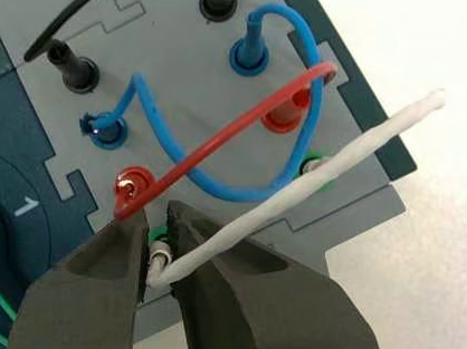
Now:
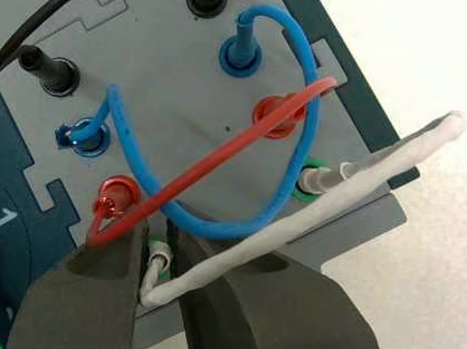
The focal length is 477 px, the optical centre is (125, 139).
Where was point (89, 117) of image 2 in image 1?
[107, 112]
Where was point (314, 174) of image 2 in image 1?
[317, 164]
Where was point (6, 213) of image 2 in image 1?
[28, 202]
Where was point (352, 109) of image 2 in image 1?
[353, 106]
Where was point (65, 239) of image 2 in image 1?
[83, 226]
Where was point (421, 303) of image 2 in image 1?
[423, 304]
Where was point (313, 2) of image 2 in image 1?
[316, 8]
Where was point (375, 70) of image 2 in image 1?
[376, 79]
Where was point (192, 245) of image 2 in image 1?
on the gripper
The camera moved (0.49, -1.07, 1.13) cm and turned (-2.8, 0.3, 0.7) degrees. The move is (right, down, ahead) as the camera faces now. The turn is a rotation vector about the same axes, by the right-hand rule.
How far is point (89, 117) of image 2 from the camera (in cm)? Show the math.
Same point in image 1: (107, 112)
Lens distortion: small
With the camera's turn undone = (107, 112) rotated by (2.8, -0.3, -0.7) degrees = (104, 89)
Disparity in y = 89 − 117 = -28 px
Pixels from centre = 89 − 139 = -50 px
Depth = (focal length × move down − pixels from centre × move ahead) / disparity = (477 × (-1.07) − (-50) × 1.13) / (-28) = (-510.39 − (-56.5)) / (-28) = -453.89 / (-28) = 16.2 cm
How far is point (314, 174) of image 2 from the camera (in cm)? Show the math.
Same point in image 1: (317, 164)
Lens distortion: small
With the camera's turn undone = (317, 164) rotated by (2.8, -0.3, -0.7) degrees = (314, 138)
Disparity in y = 138 − 174 = -36 px
Pixels from centre = 138 − 139 = -1 px
Depth = (focal length × move down − pixels from centre × move ahead) / disparity = (477 × (-1.07) − (-1) × 1.13) / (-36) = (-510.39 − (-1.13)) / (-36) = -509.26 / (-36) = 14.1 cm
